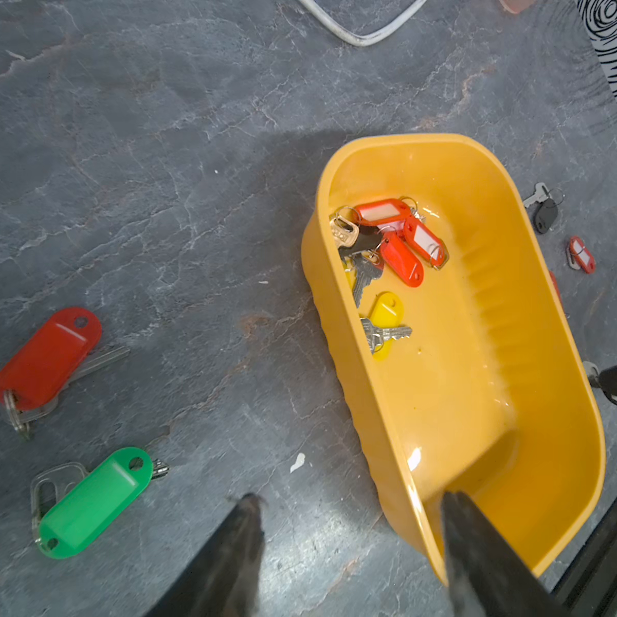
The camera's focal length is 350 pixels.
Operator: Is the green-tagged key to the gripper's left or to its right? Answer in a sentence.
Robot: To bring the tool in line with the green-tagged key, nudge it left.
Operator: Compute the up-down displacement of the green-tagged key from the gripper's pointing axis in the gripper's own frame. In m, please. Answer in a sentence.
Robot: In the tool frame, the up-or-down offset from the tool line to the green-tagged key is 0.057 m down.
Operator: How far to go forward till I'm level with the green-tagged key in m? Answer in a sentence.
Robot: The approach depth from the fingertips to the green-tagged key is about 0.036 m.
